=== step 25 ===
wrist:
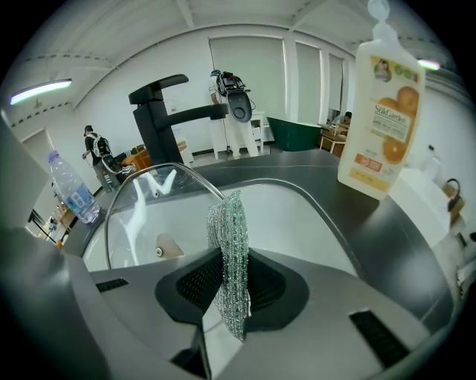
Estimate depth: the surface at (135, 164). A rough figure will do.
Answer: The surface at (135, 164) sits 1.8 m from the camera.
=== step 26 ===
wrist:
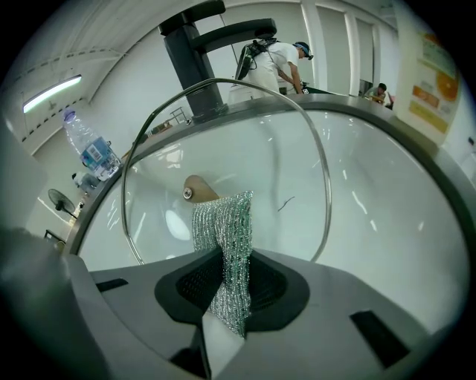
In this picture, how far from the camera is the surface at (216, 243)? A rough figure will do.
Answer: The camera sees the surface at (216, 243) at a depth of 0.1 m.
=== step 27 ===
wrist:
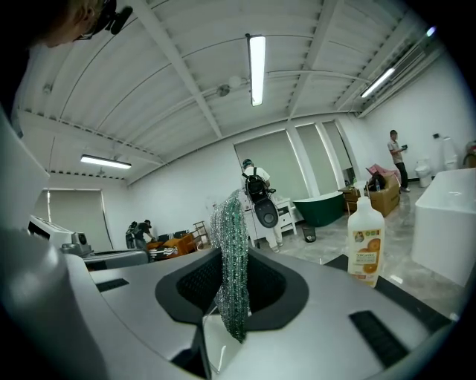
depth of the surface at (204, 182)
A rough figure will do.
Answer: From the lens, the surface at (204, 182) is about 2.9 m away.
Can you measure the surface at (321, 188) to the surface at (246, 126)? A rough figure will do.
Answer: distance from the surface at (321, 188) to the surface at (246, 126) is roughly 2.5 m
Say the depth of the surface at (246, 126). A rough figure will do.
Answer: The surface at (246, 126) sits 2.6 m from the camera.
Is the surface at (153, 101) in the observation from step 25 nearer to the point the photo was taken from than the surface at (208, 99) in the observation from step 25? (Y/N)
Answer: Y
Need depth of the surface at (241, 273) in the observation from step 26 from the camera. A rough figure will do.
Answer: In camera coordinates, the surface at (241, 273) in the observation from step 26 has a depth of 0.1 m.
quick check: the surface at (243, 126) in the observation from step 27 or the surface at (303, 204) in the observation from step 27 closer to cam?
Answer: From the camera's viewpoint, the closer of the surface at (243, 126) in the observation from step 27 and the surface at (303, 204) in the observation from step 27 is the surface at (303, 204) in the observation from step 27.
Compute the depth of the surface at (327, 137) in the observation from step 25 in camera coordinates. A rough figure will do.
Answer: The range from the camera to the surface at (327, 137) in the observation from step 25 is 1.8 m.
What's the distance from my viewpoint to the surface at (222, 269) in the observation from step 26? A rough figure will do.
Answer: The surface at (222, 269) in the observation from step 26 sits 0.1 m from the camera.
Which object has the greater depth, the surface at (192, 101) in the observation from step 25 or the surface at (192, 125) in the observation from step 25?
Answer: Between the surface at (192, 101) in the observation from step 25 and the surface at (192, 125) in the observation from step 25, the more distant from the lens is the surface at (192, 125) in the observation from step 25.
